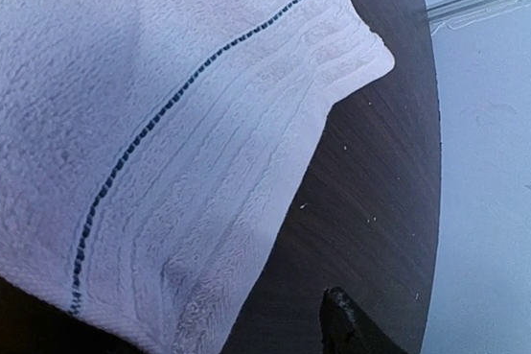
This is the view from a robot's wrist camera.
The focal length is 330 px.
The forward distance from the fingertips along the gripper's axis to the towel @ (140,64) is 3.9 cm.
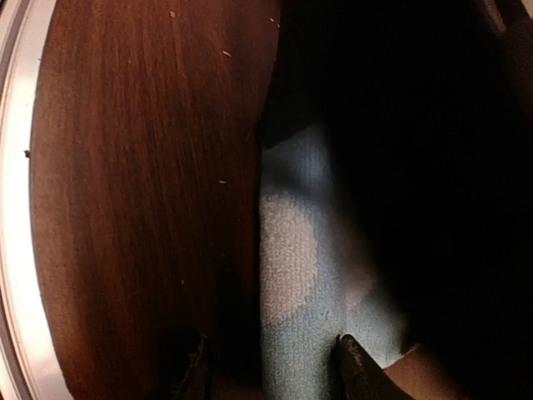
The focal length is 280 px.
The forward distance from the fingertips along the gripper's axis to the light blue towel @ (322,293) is 0.9 cm.
